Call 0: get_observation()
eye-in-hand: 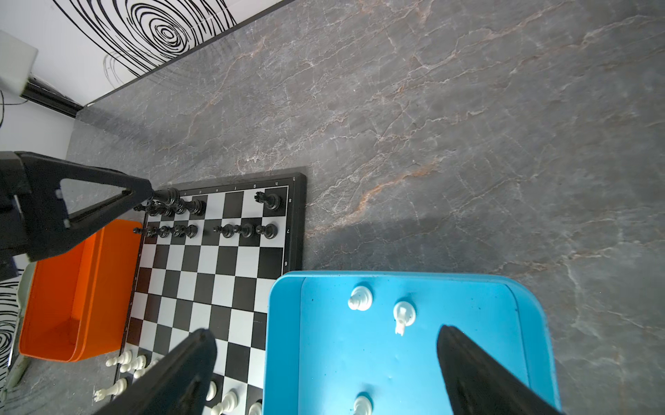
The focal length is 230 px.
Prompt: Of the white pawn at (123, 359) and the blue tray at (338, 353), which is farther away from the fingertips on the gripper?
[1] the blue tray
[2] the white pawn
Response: [2]

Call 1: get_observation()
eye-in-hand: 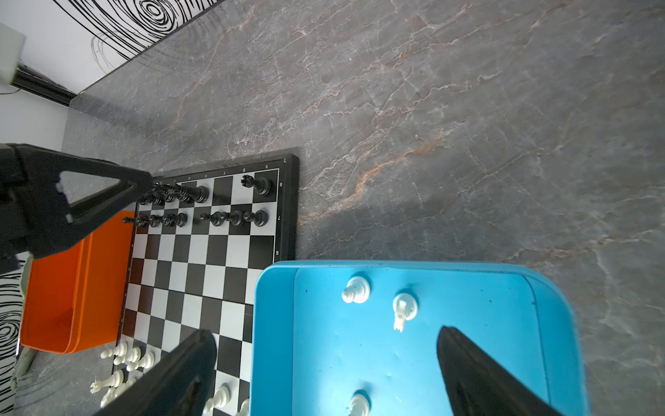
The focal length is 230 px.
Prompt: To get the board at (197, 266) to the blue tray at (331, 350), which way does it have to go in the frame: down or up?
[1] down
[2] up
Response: [1]

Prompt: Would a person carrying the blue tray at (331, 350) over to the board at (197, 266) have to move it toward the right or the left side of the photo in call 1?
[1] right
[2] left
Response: [2]

